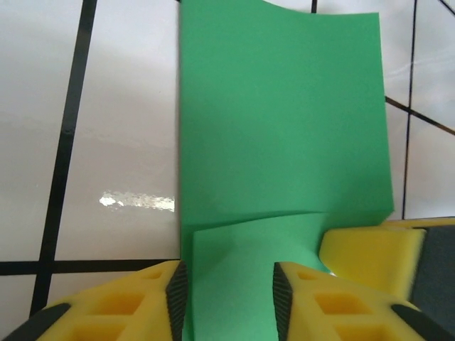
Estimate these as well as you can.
measured fingertip distance to the sheet near (284, 121) (cm): 7
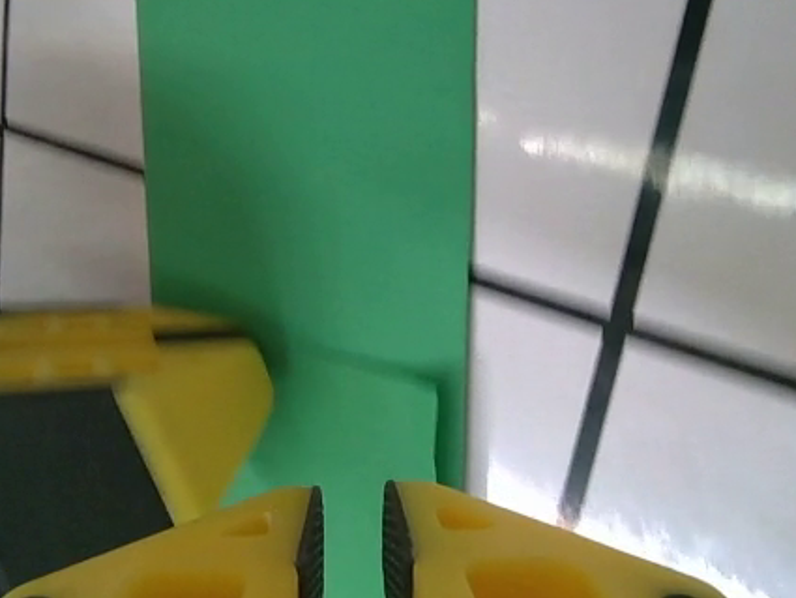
measured fingertip distance to the paper near (321, 167) (cm): 9
